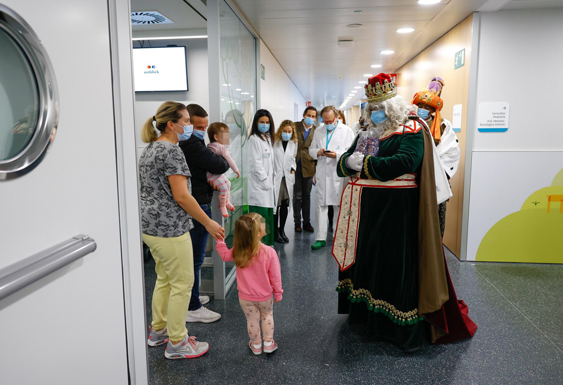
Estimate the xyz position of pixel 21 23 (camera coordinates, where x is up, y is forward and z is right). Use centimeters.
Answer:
(39, 93, -59)

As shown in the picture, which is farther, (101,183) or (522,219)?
(522,219)

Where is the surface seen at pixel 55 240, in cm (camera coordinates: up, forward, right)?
(-13, 107, -60)

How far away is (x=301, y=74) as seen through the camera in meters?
8.62

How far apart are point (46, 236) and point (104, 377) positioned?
567mm

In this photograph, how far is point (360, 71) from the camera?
8602mm

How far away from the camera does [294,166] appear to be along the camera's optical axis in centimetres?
491

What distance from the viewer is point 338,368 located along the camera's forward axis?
2.26 m

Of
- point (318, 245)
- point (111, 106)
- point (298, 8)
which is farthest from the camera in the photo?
point (318, 245)

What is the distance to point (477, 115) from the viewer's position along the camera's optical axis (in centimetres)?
403

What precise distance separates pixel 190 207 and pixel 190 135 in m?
0.51

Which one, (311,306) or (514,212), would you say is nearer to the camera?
(311,306)

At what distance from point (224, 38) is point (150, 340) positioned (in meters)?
2.29

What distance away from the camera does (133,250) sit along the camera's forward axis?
5.06ft

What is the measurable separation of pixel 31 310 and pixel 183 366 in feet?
4.79

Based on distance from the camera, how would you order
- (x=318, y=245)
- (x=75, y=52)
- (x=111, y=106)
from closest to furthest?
(x=75, y=52) → (x=111, y=106) → (x=318, y=245)

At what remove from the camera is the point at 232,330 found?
8.84 ft

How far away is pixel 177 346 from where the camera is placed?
234 centimetres

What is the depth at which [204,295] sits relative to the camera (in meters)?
3.30

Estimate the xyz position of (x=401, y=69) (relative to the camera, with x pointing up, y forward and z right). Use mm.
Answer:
(2368, 7824, 2314)

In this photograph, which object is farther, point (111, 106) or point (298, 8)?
point (298, 8)

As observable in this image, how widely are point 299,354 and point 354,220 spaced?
87 centimetres

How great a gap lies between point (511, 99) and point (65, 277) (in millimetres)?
4207
